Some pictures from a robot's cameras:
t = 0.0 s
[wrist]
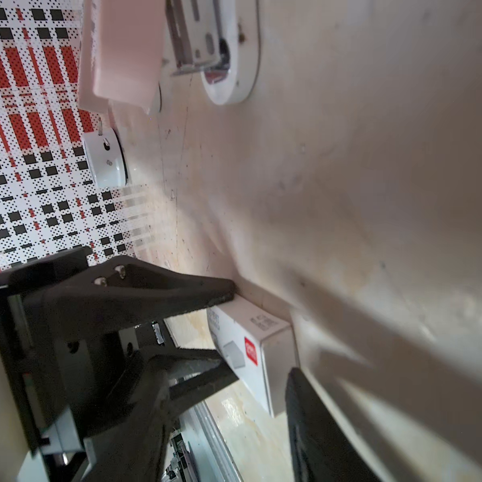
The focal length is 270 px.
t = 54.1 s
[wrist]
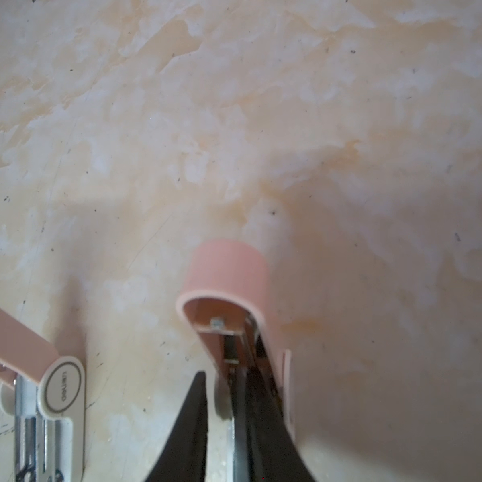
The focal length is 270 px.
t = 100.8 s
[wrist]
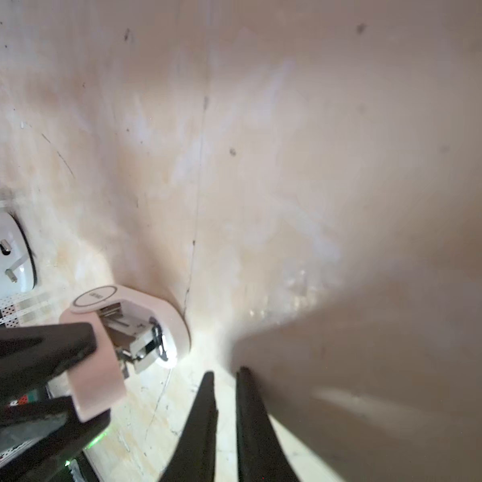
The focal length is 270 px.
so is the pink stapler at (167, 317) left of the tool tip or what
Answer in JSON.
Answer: {"value": true}
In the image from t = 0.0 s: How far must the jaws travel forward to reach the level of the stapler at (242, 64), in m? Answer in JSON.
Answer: {"value_m": 0.030}
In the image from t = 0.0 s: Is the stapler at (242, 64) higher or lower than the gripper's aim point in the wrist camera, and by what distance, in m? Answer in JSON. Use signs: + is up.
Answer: {"up_m": 0.094}
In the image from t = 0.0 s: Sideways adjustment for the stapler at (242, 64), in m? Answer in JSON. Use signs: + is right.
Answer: {"right_m": 0.007}
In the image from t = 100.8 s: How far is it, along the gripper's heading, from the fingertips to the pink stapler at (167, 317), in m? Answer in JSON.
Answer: {"value_m": 0.025}
